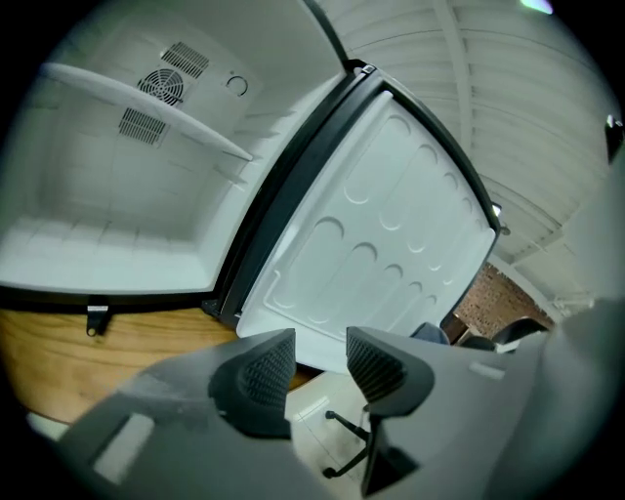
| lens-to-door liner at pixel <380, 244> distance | 0.195 meters. |
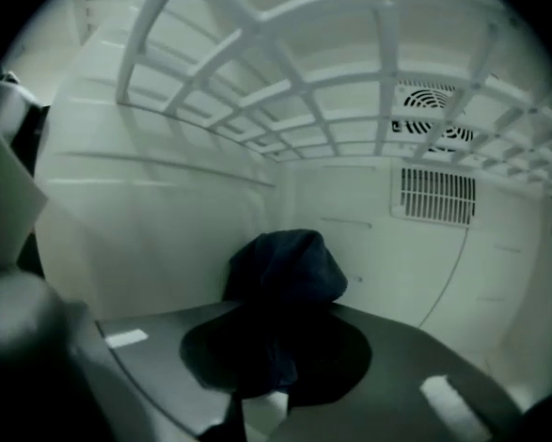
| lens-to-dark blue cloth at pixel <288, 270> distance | 0.089 meters. |
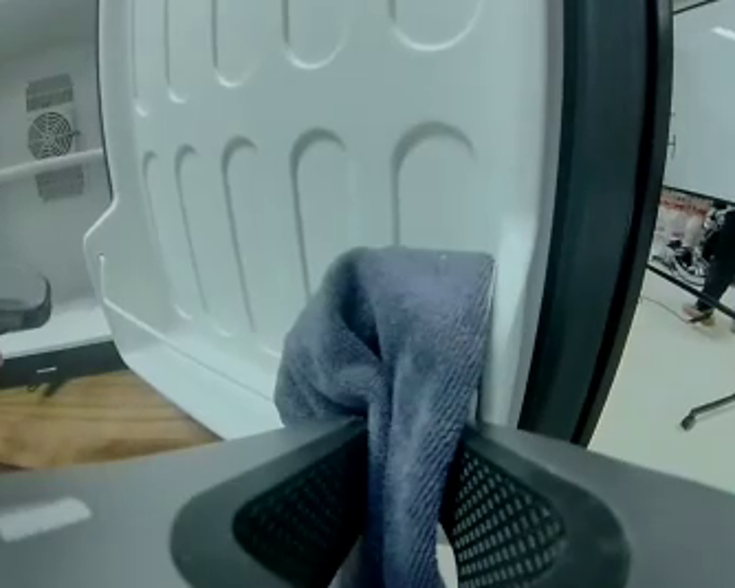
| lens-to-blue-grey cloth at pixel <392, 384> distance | 0.092 meters. |
